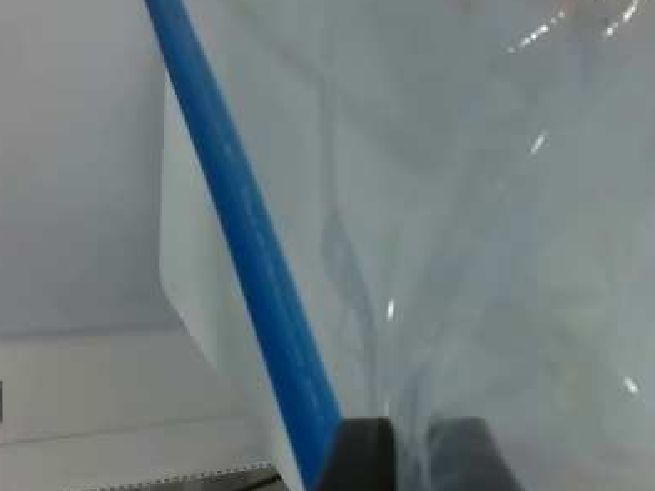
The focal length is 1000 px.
Using depth, how far is the bag at (595, 197) from point (573, 226)? (in centimetres) Round it.
1 cm.
please estimate depth for the bag at (595, 197)
A: 15 cm B: 30 cm
B: 30 cm
How big is the depth gap between point (184, 456) and point (523, 45)?
A: 93 cm B: 58 cm
A: 93 cm
camera to point (580, 181) distance pls
A: 16 cm B: 31 cm C: 60 cm
B: 31 cm
Along the viewing direction, how far away is point (614, 263)?
A: 63 cm B: 29 cm
B: 29 cm
Checking: how far is point (530, 101) from my camera right now?
A: 16 cm B: 33 cm C: 70 cm D: 7 cm
B: 33 cm
So how far away from us is point (594, 186) in this picture?
A: 17 cm B: 30 cm C: 10 cm
B: 30 cm
